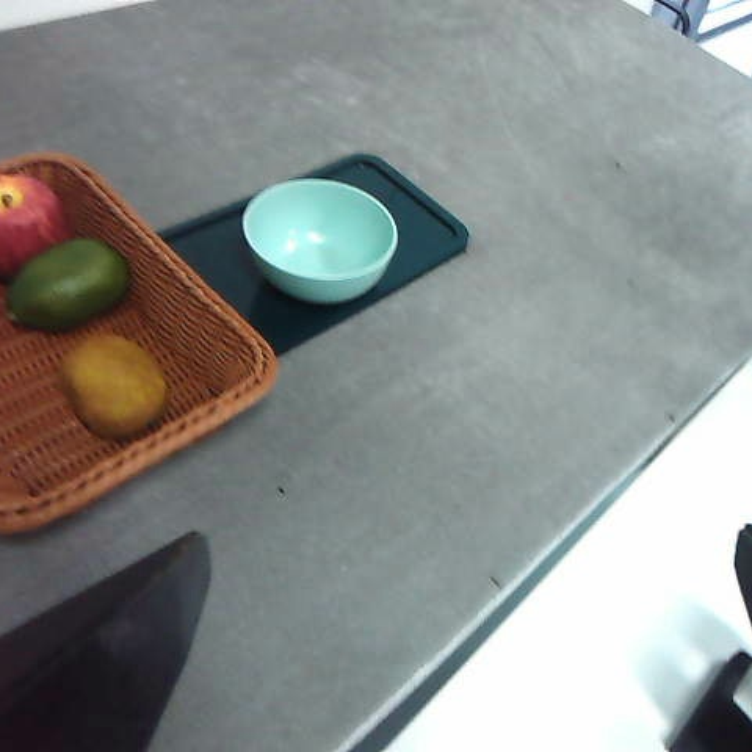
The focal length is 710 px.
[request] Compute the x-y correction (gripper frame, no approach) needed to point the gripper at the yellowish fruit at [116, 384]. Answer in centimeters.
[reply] 22.6 centimeters left; 9.1 centimeters down.
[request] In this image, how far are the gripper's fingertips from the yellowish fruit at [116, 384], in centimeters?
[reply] 39.7 centimeters.
